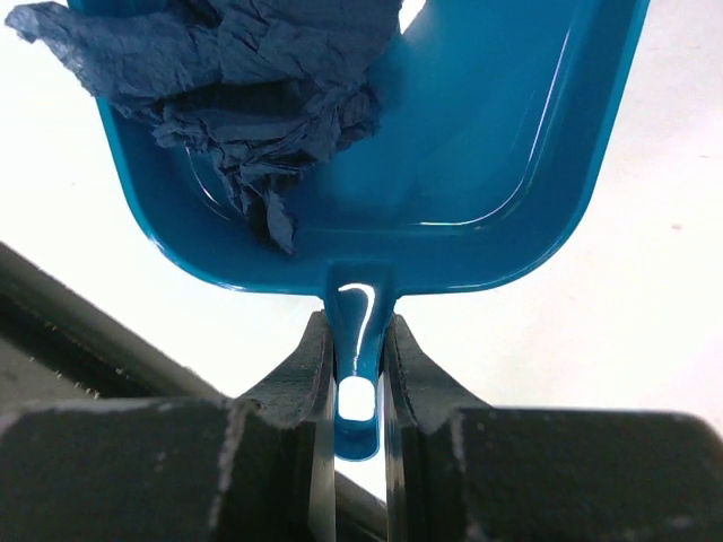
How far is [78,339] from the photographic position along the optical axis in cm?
21.7

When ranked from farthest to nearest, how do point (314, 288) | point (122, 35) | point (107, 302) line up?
point (107, 302)
point (314, 288)
point (122, 35)

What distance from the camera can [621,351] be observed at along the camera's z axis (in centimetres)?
22.3

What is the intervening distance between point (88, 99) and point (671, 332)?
287mm

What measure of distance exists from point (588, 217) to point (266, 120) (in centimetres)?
15.5

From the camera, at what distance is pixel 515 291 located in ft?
0.690

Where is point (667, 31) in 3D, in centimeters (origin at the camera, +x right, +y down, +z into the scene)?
(11.9, -9.7, 17.4)

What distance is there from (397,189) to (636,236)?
13.3cm

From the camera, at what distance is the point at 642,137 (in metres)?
0.187

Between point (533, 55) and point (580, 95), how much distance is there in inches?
0.71

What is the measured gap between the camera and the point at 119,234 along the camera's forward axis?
0.195m

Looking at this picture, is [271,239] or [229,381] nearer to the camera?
[271,239]

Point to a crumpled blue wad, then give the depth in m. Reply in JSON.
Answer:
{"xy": [249, 90], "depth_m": 0.105}

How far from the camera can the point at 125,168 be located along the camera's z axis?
10.2cm

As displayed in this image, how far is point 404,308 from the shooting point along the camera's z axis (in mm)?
212

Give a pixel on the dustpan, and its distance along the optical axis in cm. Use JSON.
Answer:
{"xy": [475, 169], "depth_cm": 13.8}

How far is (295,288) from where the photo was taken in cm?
12.0

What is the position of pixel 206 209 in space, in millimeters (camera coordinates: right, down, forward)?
(-45, -18, 125)

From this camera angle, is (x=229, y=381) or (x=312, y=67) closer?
(x=312, y=67)
